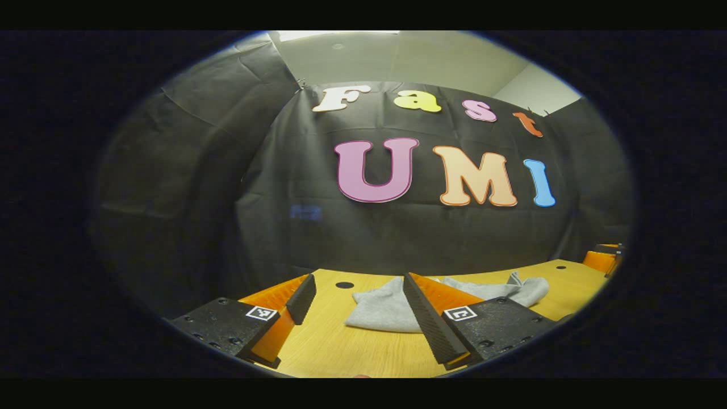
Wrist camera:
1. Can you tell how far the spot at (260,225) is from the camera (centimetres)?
approximately 64.0 cm
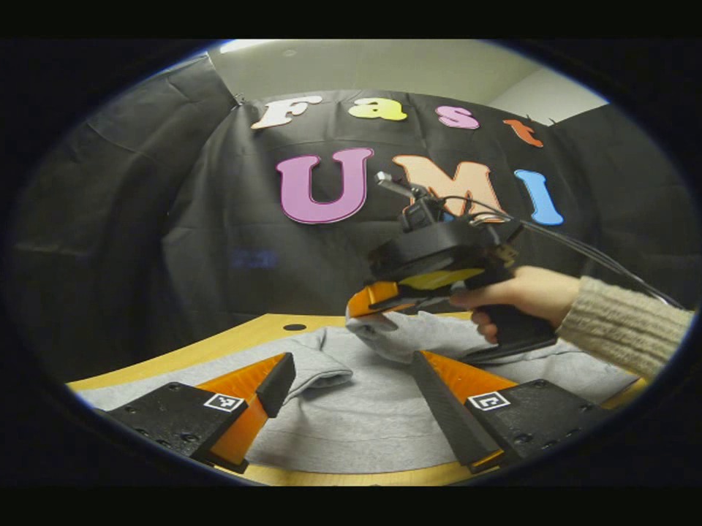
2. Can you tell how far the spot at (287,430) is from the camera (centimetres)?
approximately 12.6 cm
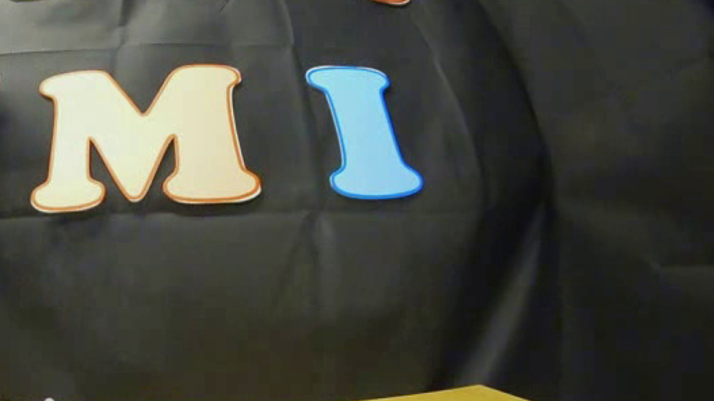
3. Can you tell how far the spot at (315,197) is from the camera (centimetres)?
approximately 69.1 cm
